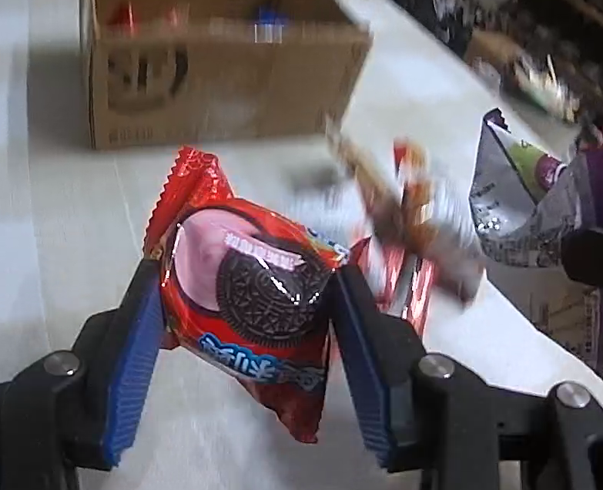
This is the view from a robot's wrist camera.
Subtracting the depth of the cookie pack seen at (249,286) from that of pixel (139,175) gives two hundred forty-one millimetres.
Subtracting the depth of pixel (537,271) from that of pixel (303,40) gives one hundred fifty-seven millimetres.
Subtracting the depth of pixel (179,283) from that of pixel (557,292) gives sixty-two millimetres.
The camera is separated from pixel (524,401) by eighty millimetres.
